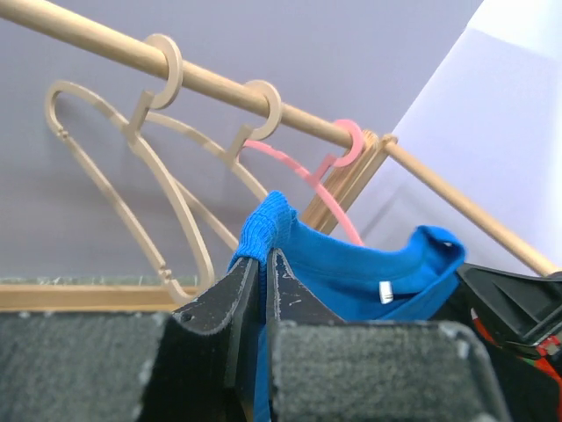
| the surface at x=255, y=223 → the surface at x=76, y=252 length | 73.6 centimeters |
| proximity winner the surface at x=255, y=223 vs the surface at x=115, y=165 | The surface at x=255, y=223 |
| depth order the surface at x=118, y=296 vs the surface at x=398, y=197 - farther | The surface at x=398, y=197 |
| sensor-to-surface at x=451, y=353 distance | 3.2 centimeters |
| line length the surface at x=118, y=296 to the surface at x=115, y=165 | 28.7 centimeters |
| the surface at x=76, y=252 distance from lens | 73.5 centimeters |
